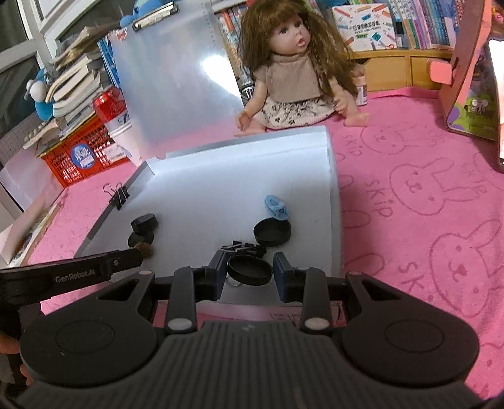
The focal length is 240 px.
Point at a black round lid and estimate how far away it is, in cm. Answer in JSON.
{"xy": [249, 270], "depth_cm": 14.1}
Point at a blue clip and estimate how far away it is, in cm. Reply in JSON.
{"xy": [276, 206], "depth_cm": 22.2}
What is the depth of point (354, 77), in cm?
31.9
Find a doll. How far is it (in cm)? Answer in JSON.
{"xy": [296, 69], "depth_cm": 32.0}
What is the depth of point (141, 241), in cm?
25.1
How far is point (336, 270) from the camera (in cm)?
14.0
